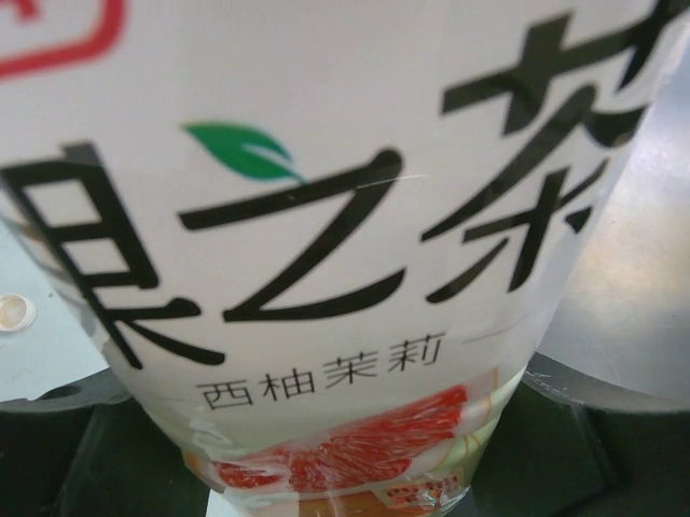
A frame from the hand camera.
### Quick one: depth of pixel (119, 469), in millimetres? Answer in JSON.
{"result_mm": 69}

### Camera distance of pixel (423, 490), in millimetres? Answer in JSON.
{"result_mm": 89}

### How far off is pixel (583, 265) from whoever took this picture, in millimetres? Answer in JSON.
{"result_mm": 434}

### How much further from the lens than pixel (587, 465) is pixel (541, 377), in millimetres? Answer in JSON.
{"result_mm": 23}

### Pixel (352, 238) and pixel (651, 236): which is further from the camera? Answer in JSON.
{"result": "pixel (651, 236)"}

